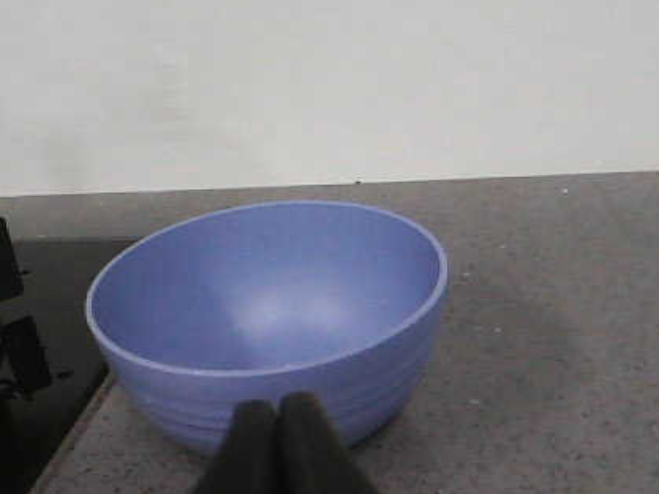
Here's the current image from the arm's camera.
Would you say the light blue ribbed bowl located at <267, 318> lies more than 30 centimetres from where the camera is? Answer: yes
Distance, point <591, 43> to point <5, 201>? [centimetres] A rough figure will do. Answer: 47 centimetres
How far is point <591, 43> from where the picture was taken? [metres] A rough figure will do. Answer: 0.54 metres
